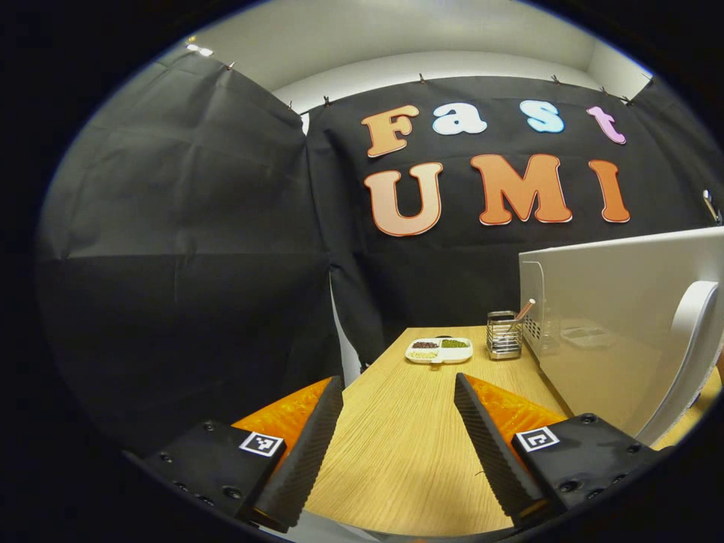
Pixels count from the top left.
Operator: How far off is the spot at (304, 183) from whoever took this picture?
Robot: 98.7 centimetres
Operator: Need depth of the light wooden table at (398, 445) from the camera.
Robot: 21.9 centimetres
Operator: what is distance between the light wooden table at (398, 445) and the spot at (194, 317)
Robot: 52.8 centimetres
Operator: Tell me how far it is between the spot at (529, 246) and the spot at (487, 341).
Robot: 46.8 centimetres
